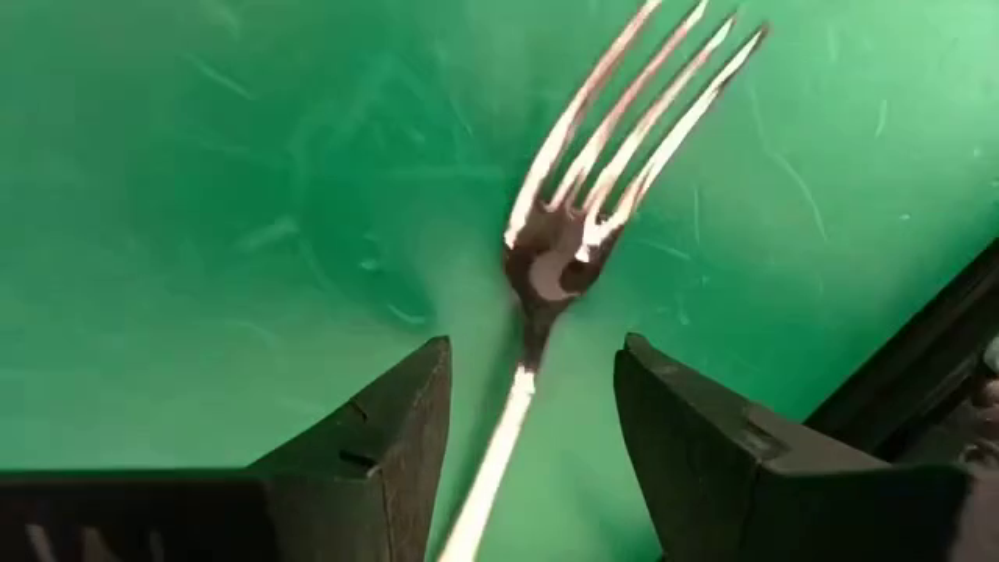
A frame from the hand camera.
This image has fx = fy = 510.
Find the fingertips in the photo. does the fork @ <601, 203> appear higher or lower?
higher
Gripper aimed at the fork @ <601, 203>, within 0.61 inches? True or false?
false
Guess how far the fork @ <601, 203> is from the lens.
4.2 inches
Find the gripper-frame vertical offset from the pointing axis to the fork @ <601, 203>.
1.3 inches up
